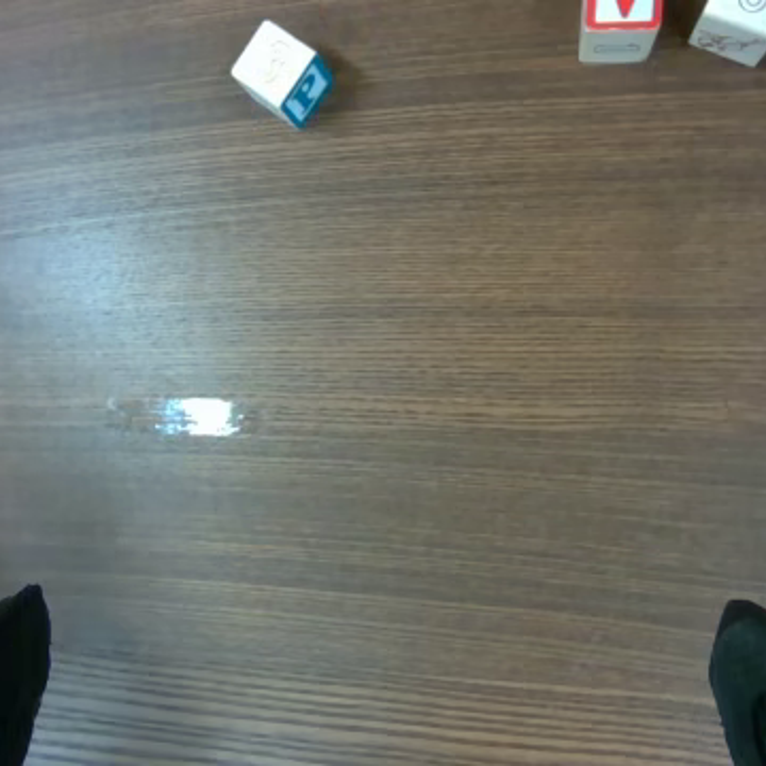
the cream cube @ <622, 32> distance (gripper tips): 11.1 inches
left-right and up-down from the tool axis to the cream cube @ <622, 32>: right by 3.9 inches, then up by 3.3 inches
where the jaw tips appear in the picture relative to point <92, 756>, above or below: above
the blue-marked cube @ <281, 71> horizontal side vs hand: left
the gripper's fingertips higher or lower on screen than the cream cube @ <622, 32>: lower
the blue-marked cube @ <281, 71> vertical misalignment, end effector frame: up by 2.7 inches
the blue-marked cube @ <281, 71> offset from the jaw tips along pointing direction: 10.7 inches
